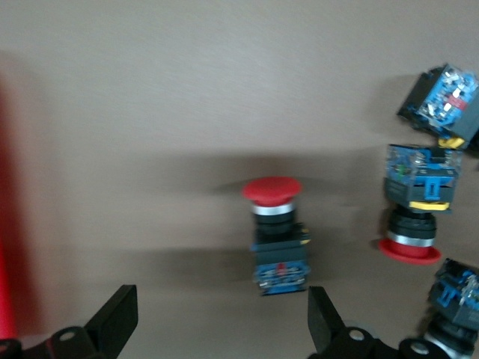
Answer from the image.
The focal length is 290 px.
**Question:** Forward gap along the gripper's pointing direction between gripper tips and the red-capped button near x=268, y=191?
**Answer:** The red-capped button near x=268, y=191 is 2.7 cm ahead.

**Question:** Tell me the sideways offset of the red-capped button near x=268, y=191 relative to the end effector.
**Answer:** Best guess: 2.7 cm to the right.

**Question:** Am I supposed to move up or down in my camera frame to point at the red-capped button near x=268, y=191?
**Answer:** Up, as the camera sees it.

